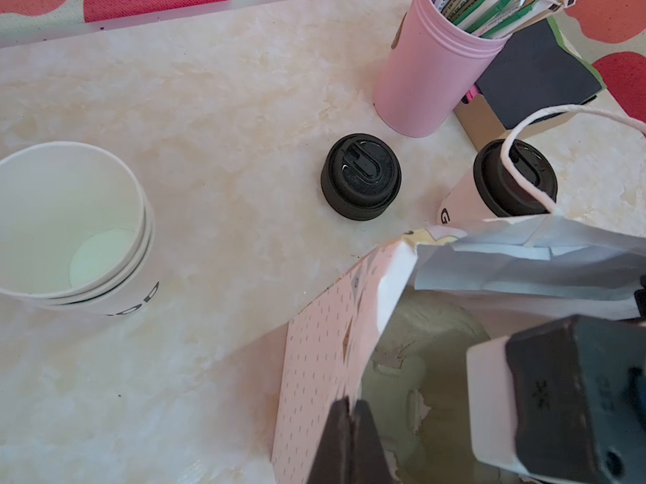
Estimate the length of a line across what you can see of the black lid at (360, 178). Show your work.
Real size ~ 9.2 cm
Opposite edges: (342, 215), (380, 139)
Apparent size = sqrt((380 - 342)**2 + (215 - 139)**2) = 85 px
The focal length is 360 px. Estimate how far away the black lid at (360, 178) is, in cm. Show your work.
Depth = focal length * real size / apparent size = 360 * 9.2 / 85 = 39.0 cm
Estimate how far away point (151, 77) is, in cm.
41.1
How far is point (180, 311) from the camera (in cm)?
33.1
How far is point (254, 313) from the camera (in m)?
0.348
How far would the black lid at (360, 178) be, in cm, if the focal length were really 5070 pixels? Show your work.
Depth = focal length * real size / apparent size = 5070 * 9.2 / 85 = 548.8 cm
